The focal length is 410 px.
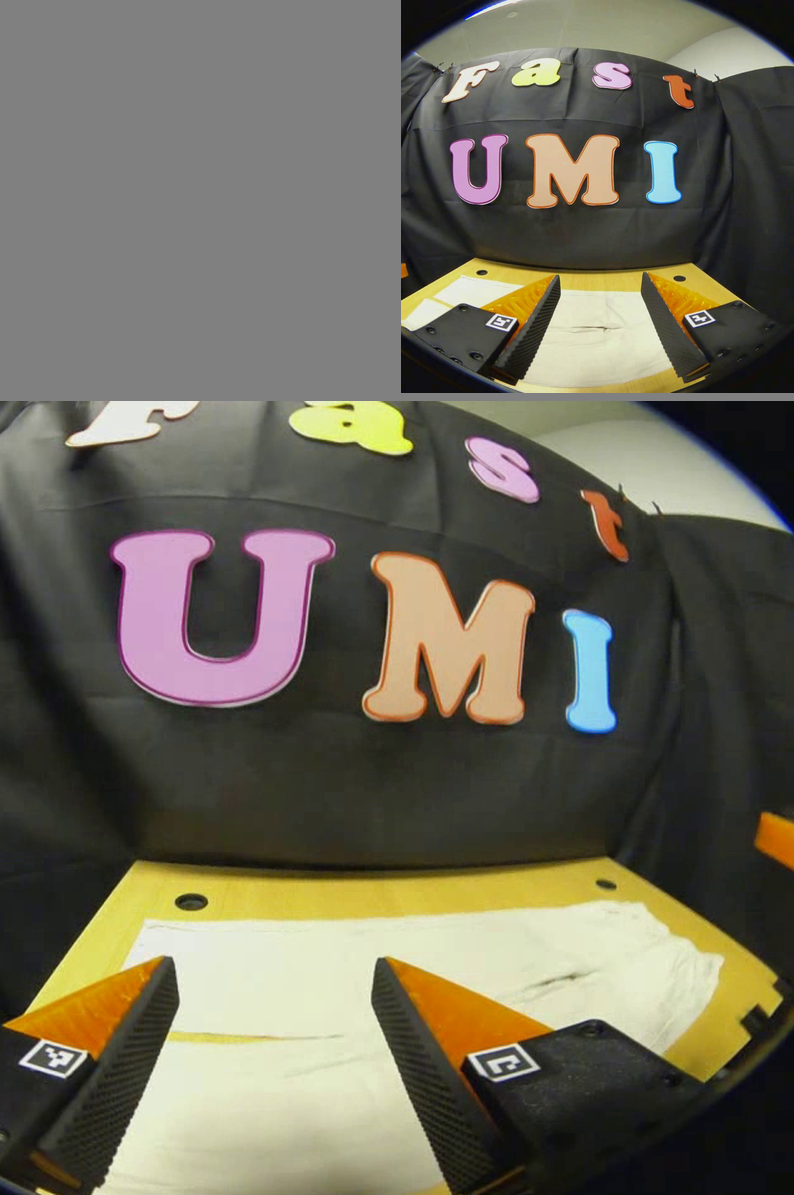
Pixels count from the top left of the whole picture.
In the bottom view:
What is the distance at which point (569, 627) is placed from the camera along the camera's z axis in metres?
0.673

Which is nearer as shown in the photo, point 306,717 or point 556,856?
point 306,717

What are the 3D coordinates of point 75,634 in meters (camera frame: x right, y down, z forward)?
(-0.454, -0.285, 0.403)

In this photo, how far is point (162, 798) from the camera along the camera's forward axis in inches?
21.65

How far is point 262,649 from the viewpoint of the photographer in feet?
1.681

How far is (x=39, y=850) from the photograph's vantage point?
487mm

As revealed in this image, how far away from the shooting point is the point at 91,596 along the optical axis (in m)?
0.390

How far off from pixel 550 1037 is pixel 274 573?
62.5 centimetres

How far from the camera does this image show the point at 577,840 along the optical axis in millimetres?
864

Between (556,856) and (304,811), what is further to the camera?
(556,856)

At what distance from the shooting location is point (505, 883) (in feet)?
2.559

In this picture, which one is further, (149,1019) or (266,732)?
(266,732)

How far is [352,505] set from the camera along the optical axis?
47.4 centimetres

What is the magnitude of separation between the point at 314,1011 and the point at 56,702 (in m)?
0.618

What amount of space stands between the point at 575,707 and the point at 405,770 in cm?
39.1

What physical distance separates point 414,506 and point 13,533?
2.239ft

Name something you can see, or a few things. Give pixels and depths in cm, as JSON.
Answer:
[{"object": "wooden table", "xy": [359, 890], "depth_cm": 68.1}, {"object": "black back wall", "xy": [285, 794], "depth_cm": 61.0}, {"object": "pale trousers", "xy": [285, 983], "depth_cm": 41.4}]

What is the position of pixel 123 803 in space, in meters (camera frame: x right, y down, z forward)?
(-0.438, 0.013, 0.539)
